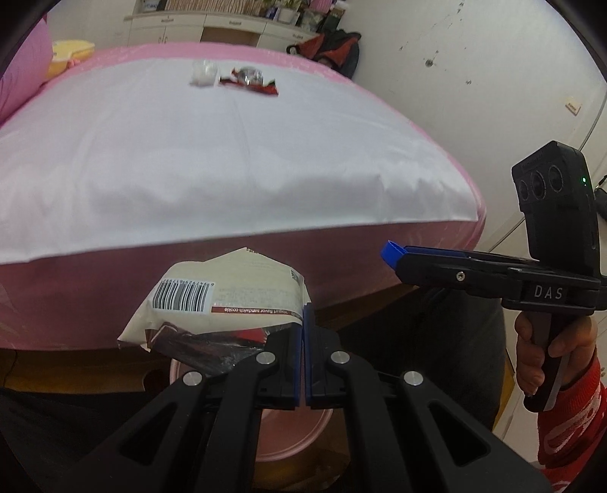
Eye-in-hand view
Q1. If you measured straight from the surface at (398, 146) to the surface at (244, 341) with a ruler, what would you get? Roughly is fine.
A1. 19 in.

Q2. Depth to the surface at (184, 145), please. Roughly is fine.
A2. 8 in.

Q3. More than 30 in between the camera and the surface at (398, 146)? Write 1 for yes and 0 for no.
A3. 0

Q4. From the camera, how far is the surface at (244, 341)? Roughly is fine.
A4. 4 in.

Q5. What distance separates the surface at (495, 234) from the camera? Roughly is fine.
A5. 40 in.

Q6. So how far away from us is the surface at (223, 189) in this picture? Roughly is fine.
A6. 8 in.

